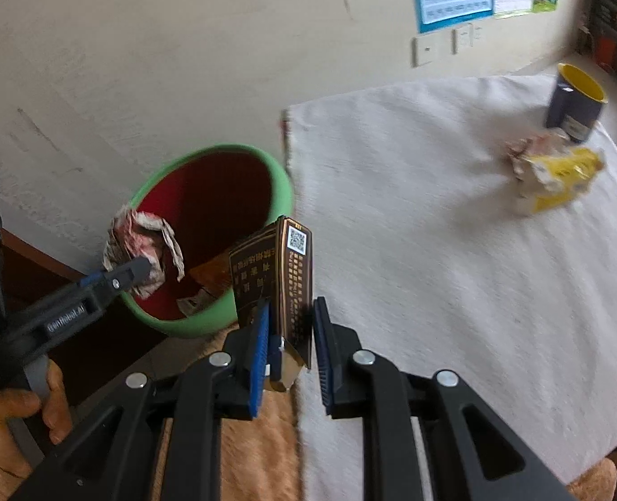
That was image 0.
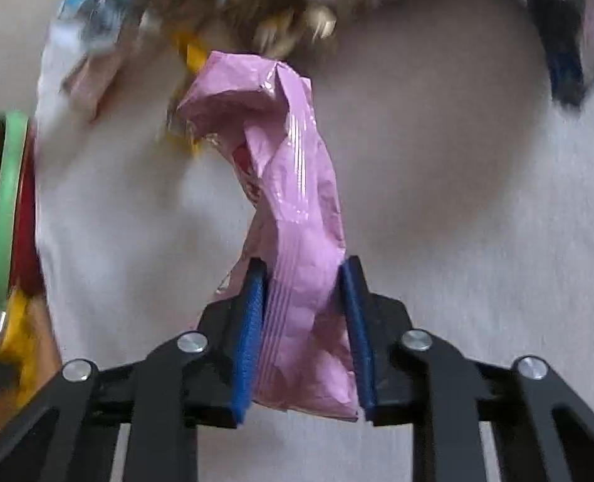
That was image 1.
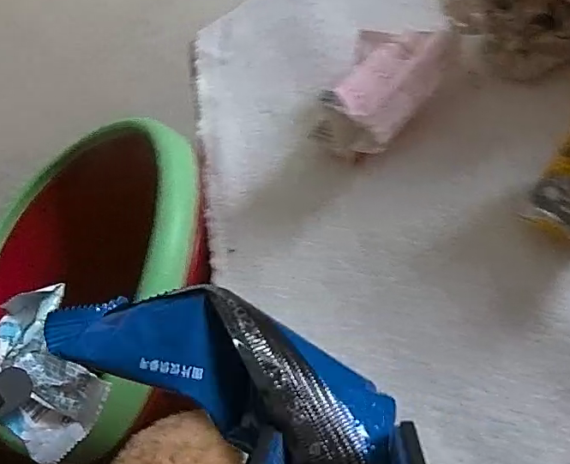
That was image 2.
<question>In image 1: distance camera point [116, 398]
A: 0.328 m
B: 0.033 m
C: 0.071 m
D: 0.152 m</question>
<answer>C</answer>
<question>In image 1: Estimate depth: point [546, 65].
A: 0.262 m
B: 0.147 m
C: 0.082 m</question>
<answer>B</answer>
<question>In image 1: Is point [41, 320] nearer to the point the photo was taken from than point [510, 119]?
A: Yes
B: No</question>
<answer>B</answer>
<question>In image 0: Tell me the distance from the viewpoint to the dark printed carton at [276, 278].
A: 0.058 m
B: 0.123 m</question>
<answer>B</answer>
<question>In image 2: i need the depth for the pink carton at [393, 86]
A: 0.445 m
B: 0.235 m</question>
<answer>B</answer>
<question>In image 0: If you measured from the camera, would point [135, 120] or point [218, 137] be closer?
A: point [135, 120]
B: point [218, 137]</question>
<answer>A</answer>
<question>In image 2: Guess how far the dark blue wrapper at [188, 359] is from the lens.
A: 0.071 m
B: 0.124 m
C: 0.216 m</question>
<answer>B</answer>
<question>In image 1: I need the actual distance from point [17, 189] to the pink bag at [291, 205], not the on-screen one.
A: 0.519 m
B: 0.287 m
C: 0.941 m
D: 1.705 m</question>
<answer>B</answer>
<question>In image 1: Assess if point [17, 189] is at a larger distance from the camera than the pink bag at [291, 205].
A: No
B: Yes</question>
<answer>B</answer>
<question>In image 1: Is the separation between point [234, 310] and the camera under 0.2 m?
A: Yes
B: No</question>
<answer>A</answer>
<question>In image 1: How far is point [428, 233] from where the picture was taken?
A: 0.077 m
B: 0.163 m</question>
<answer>B</answer>
